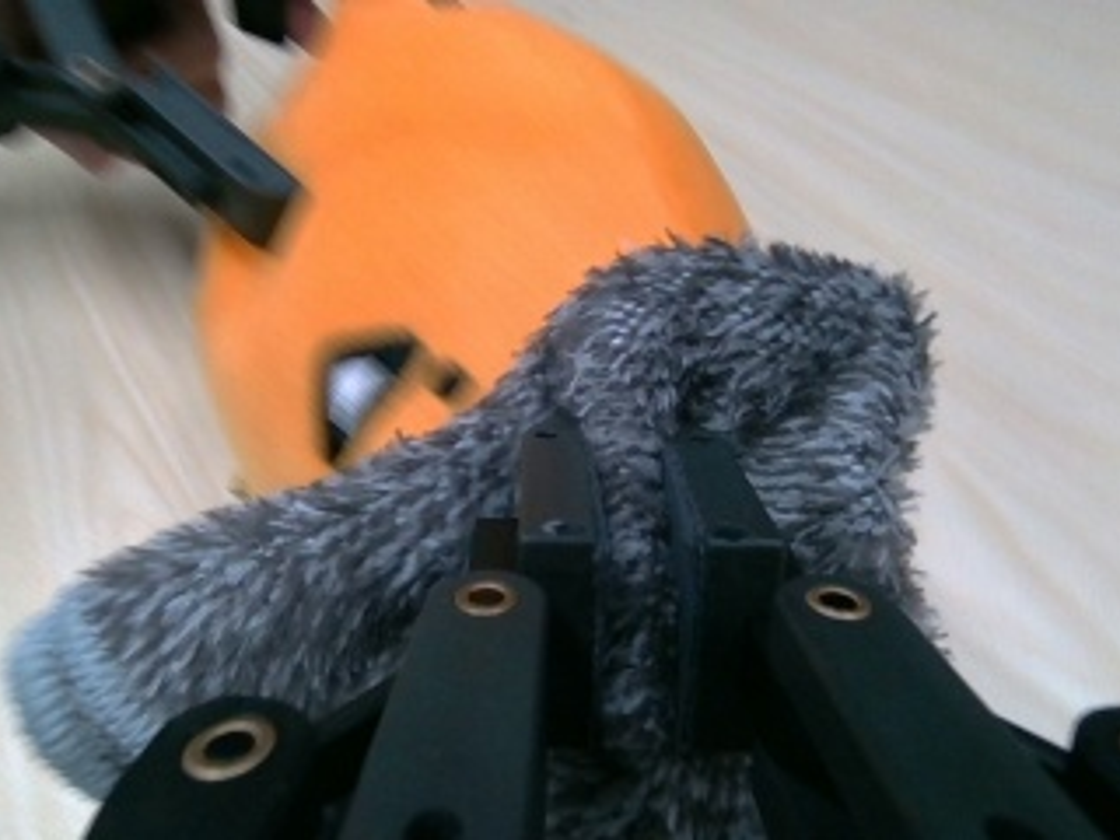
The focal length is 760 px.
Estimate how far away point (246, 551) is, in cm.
8.5
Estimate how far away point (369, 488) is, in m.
0.090
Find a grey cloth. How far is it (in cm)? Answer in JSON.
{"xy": [757, 341], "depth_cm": 9.9}
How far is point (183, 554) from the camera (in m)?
0.085
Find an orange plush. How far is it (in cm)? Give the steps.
Position in the image: (495, 159)
Endpoints: (204, 329), (620, 70)
Span in pixels = sqrt((620 - 204)^2 + (329 - 70)^2) = 490 px
Physical span ≈ 10.3 cm
Distance from the camera = focal length * physical span / span in pixels = 760 * 10.3 / 490 = 16.0 cm
